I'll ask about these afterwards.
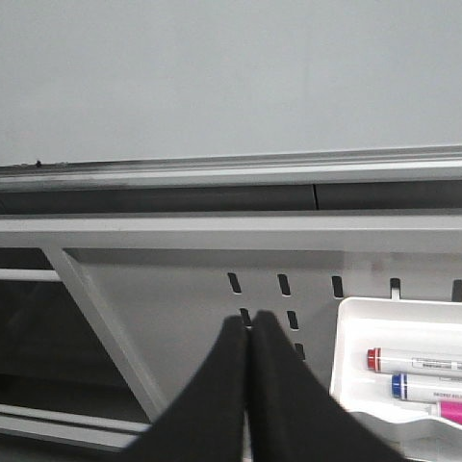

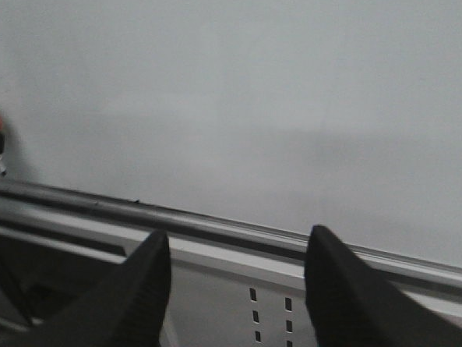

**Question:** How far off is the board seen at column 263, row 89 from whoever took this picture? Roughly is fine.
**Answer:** 26 cm

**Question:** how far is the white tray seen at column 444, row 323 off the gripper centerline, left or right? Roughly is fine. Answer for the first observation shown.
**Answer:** Right: 13 cm

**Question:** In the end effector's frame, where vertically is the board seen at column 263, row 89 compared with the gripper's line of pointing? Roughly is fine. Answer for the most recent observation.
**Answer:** Up: 2 cm

